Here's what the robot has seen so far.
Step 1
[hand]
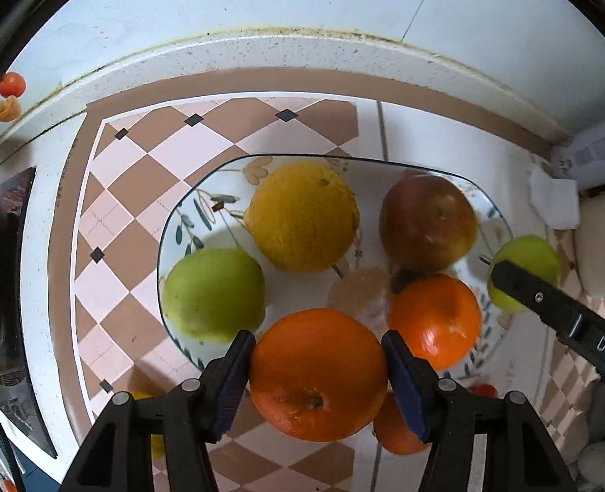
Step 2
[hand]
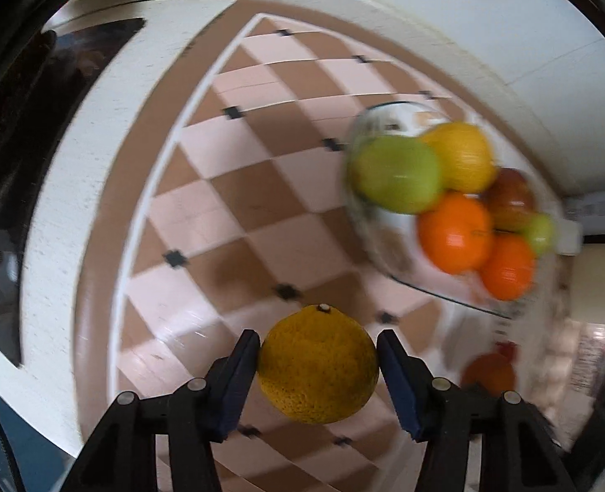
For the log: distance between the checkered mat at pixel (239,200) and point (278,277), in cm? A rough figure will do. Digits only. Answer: 6
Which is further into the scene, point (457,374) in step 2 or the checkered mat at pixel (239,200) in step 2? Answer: point (457,374) in step 2
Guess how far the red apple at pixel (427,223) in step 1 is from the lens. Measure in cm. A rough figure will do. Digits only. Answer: 13
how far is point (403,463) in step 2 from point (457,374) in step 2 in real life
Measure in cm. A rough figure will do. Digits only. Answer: 12
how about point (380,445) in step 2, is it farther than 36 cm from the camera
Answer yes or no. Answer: no
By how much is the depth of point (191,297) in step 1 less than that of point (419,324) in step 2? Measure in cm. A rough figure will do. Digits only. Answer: 7
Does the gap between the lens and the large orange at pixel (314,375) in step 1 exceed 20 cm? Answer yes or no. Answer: no
